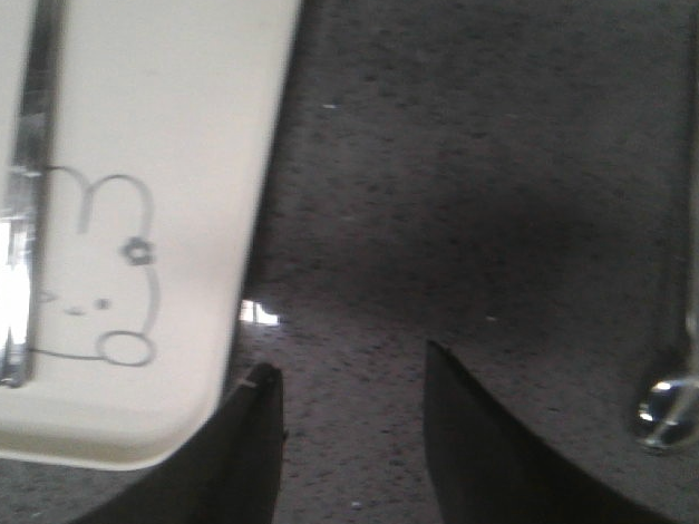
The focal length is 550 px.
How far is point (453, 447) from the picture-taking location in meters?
0.10

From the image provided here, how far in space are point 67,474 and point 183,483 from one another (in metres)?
0.18

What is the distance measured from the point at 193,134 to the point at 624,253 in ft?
0.58

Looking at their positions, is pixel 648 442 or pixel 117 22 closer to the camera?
pixel 117 22

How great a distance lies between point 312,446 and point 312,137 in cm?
12.4

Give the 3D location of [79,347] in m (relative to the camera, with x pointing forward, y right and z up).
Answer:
(0.212, -0.103, -0.033)

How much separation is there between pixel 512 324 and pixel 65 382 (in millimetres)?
177

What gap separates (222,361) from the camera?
0.21 m

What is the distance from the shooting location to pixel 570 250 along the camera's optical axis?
0.22m

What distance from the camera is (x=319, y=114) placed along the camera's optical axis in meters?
0.21

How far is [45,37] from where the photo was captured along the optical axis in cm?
19.4

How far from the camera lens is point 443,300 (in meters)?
0.22

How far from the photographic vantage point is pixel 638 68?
0.21 meters

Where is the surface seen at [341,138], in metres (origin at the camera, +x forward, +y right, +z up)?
(0.209, -0.003, 0.047)

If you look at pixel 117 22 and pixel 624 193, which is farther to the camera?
pixel 624 193

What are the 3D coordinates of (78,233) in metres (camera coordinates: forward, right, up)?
(0.205, -0.101, 0.011)

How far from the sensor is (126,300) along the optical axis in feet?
0.69

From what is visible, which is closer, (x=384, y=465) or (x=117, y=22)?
(x=117, y=22)

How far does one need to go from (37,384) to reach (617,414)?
233 mm

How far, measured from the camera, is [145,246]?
0.21m

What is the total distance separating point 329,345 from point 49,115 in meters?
0.13
